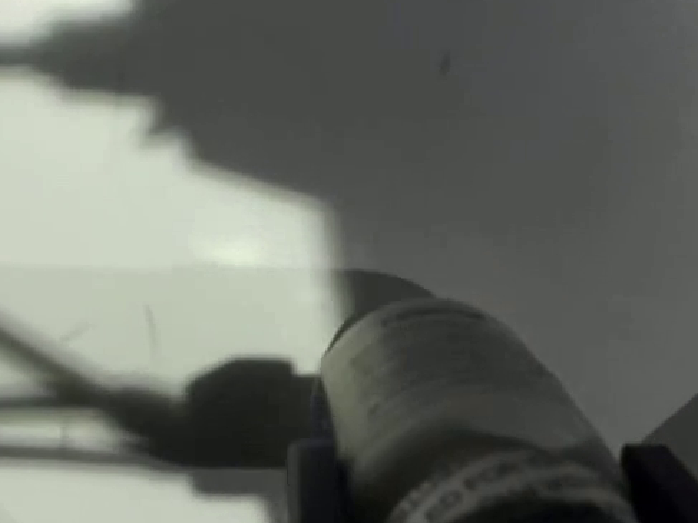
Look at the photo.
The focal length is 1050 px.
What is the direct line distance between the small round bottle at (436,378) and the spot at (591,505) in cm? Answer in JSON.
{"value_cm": 3.8}
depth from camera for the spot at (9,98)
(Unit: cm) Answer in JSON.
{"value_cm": 21.5}
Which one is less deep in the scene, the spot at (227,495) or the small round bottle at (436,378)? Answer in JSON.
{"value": "small round bottle at (436,378)"}
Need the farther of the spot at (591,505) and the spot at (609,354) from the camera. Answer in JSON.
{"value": "spot at (609,354)"}
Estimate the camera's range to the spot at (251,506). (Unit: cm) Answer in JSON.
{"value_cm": 24.6}
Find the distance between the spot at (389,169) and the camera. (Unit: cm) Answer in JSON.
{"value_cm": 22.3}
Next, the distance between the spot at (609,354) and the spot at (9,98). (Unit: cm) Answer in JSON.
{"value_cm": 14.0}
